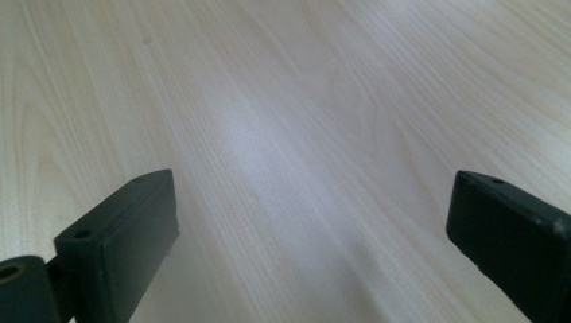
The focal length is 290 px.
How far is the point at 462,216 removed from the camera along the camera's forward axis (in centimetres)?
8.8

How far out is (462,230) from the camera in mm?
89

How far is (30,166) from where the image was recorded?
0.16 meters

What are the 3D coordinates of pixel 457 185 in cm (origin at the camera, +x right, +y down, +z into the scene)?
(5.3, 0.7, 9.0)

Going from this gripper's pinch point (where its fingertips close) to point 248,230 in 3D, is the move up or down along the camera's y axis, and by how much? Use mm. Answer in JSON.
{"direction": "down", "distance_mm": 29}

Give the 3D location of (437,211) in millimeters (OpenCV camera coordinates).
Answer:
(81, 27, 156)

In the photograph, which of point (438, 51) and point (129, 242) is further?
point (438, 51)

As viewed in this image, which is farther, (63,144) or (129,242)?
(63,144)

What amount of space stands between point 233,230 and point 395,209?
0.281ft

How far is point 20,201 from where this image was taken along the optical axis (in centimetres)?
15.2

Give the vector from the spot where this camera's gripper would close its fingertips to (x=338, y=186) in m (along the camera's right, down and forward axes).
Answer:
(0.020, 0.007, 0.048)

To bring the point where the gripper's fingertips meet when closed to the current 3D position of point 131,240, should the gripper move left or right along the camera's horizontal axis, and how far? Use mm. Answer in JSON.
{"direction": "left", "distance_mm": 45}

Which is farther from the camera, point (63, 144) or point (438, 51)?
point (438, 51)

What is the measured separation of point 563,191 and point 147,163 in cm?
23.2

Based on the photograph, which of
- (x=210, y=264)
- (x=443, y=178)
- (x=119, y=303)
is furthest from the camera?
(x=443, y=178)

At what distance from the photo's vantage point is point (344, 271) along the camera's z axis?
14.2cm

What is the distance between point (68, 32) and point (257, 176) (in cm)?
17.3

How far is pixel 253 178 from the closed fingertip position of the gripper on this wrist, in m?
0.06

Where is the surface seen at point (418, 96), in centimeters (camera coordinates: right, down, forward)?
(8.5, -4.2, 18.7)

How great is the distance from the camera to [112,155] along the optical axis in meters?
0.16

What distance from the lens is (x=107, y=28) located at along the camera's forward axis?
0.20 meters

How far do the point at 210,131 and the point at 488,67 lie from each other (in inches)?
7.48

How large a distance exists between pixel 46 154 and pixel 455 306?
0.23 meters

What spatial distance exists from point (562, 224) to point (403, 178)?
0.10 m

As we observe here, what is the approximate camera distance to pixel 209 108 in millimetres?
179

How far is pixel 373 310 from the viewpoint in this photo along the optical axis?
0.14 m

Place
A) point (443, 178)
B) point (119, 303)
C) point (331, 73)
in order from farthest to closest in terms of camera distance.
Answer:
point (331, 73) > point (443, 178) > point (119, 303)
